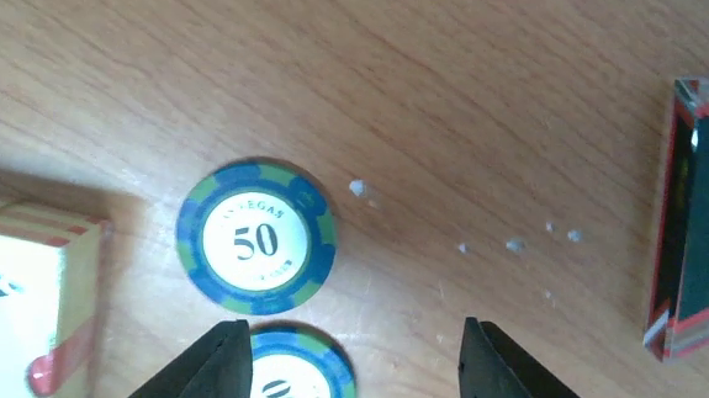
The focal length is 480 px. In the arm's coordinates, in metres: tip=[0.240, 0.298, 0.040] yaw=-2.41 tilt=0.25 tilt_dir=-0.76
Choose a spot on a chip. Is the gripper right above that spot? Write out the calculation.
Chip: at (254, 224)
Spot straight below the gripper: (358, 283)
Offset right in the image ≈ -0.025 m
Offset up in the image ≈ 0.017 m
Image right, in the arm's axes = (cos(yaw), sin(yaw)) = (cos(-2.41), sin(-2.41)) = (-0.744, -0.668)
Image up, in the arm's axes = (-sin(yaw), cos(yaw)) = (0.668, -0.744)
Move = offset right × image right + offset up × image up = -0.025 × (-0.744, -0.668) + 0.017 × (0.668, -0.744) = (0.030, 0.004) m
Target = tip + move = (0.240, 0.298) + (0.030, 0.004) = (0.270, 0.302) m
Distance to move = √(0.030² + 0.004²) = 0.030 m
Lined up (within 0.02 m)? 0.030 ≥ 0.02, so no
